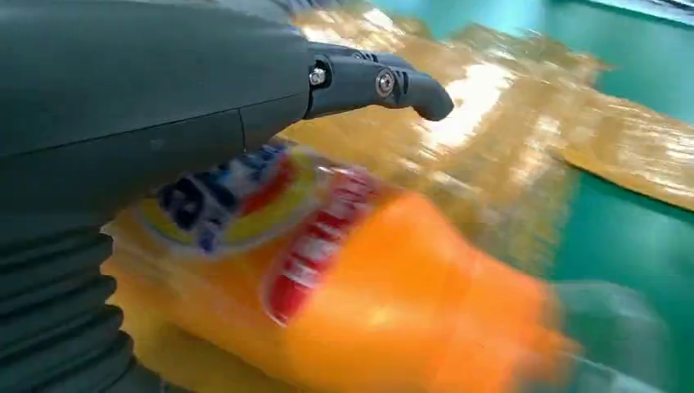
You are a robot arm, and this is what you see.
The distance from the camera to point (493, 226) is 21.9 centimetres.
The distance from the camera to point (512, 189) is 23.8 centimetres.
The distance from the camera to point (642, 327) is 17.8 centimetres.
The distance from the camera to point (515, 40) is 38.5 centimetres.
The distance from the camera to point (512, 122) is 27.8 centimetres.
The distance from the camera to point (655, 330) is 17.8 centimetres.
